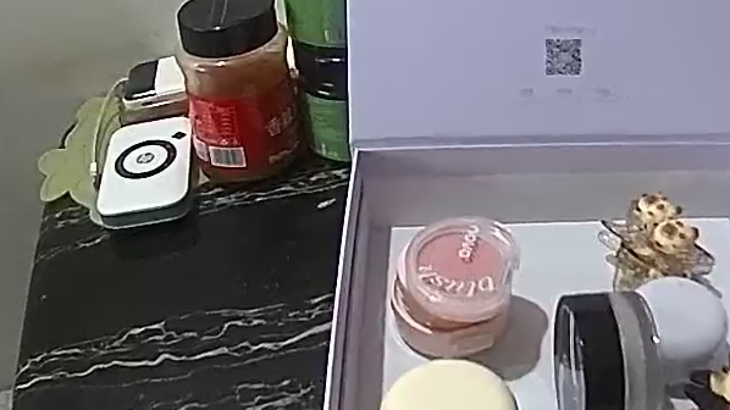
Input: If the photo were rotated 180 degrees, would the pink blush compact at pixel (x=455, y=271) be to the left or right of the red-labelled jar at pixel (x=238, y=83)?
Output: left
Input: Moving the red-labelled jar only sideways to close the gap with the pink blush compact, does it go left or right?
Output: right
